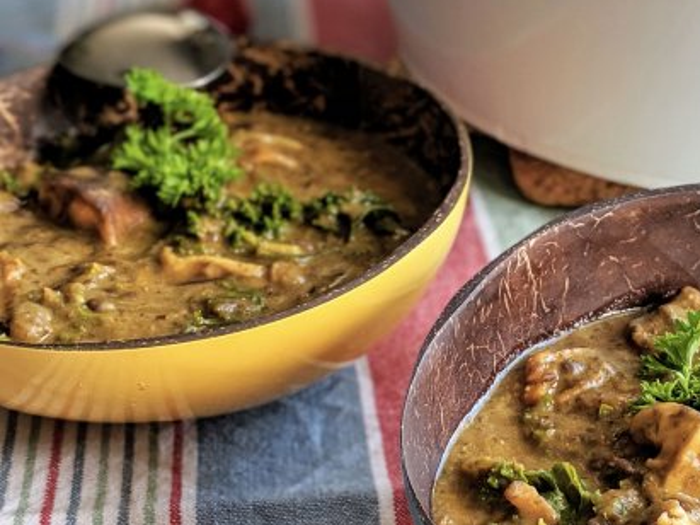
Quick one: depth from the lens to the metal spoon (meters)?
0.546 meters

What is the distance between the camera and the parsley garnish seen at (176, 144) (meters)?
0.508 meters

